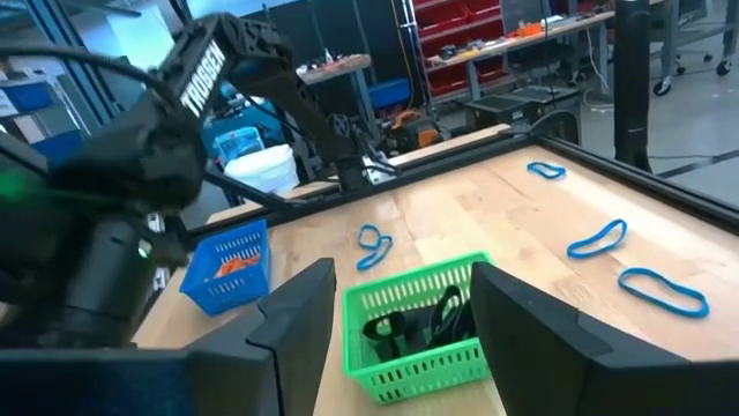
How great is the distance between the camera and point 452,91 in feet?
12.209

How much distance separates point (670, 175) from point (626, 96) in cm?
65.9

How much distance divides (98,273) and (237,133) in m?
2.496

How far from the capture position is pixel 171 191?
23.9cm

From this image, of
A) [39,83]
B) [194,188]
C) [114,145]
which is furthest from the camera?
[39,83]

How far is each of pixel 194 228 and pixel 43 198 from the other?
63.1 centimetres

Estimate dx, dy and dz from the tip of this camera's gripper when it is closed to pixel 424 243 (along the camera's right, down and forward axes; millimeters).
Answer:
(64, 27, 420)

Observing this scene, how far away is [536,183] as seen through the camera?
0.593 m

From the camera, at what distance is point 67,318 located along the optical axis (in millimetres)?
180

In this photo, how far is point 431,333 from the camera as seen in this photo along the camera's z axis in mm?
345

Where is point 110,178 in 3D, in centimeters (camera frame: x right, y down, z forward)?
(-14.4, -1.8, 20.4)

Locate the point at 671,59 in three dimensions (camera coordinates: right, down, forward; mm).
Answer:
(2572, -1299, 3183)

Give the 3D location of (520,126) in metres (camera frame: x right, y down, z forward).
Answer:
(0.314, -0.178, 0.789)

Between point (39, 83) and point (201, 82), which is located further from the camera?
point (39, 83)

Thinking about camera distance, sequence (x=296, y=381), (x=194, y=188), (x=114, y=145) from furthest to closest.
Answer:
(x=194, y=188), (x=114, y=145), (x=296, y=381)

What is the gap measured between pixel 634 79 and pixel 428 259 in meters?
1.791

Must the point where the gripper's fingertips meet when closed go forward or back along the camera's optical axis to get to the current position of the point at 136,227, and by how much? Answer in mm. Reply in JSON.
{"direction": "forward", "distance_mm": 109}

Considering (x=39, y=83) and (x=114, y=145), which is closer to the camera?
(x=114, y=145)

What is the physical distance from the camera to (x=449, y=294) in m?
0.354

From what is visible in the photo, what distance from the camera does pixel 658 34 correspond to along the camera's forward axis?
3.150 m

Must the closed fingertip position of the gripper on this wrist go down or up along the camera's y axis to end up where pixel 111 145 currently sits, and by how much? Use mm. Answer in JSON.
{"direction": "up", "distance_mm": 58}

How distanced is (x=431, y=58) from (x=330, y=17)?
0.998 m

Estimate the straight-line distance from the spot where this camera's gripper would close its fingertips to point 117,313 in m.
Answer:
0.173

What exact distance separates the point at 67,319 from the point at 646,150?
2315mm

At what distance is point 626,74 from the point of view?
1.711m

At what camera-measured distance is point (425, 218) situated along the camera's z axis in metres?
0.591

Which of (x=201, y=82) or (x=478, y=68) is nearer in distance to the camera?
(x=201, y=82)
